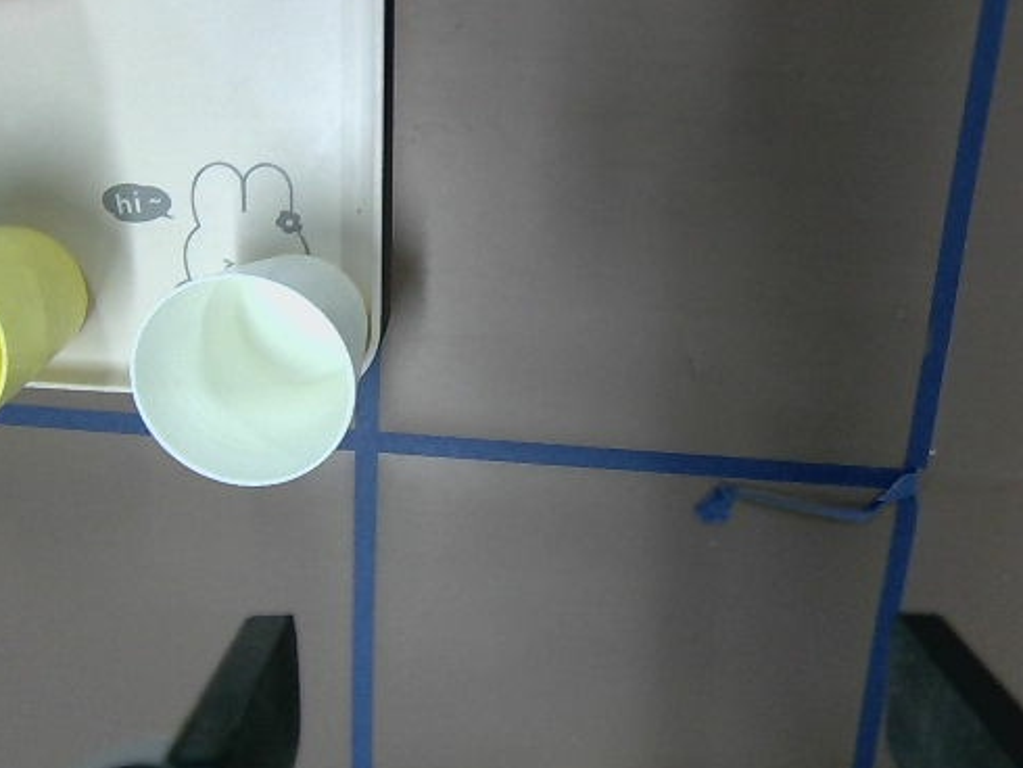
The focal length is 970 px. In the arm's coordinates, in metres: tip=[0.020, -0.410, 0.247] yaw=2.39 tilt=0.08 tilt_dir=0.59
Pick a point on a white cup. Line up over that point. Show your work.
White cup: at (245, 355)
Spot straight below the gripper: (571, 306)
Gap right in the image ≈ -0.139 m
Gap up in the image ≈ -0.019 m
Image right, in the arm's axes = (cos(yaw), sin(yaw)) = (cos(2.39), sin(2.39)) = (-0.731, 0.683)
Image up, in the arm's axes = (-sin(yaw), cos(yaw)) = (-0.683, -0.731)
Move = gap right × image right + gap up × image up = -0.139 × (-0.731, 0.683) + (-0.019) × (-0.683, -0.731) = (0.115, -0.081) m
Target = tip + move = (0.020, -0.410) + (0.115, -0.081) = (0.135, -0.491) m
Length of the move = √(0.115² + (-0.081)²) = 0.141 m
Already lined up (within 0.02 m)? 0.141 ≥ 0.02, so no
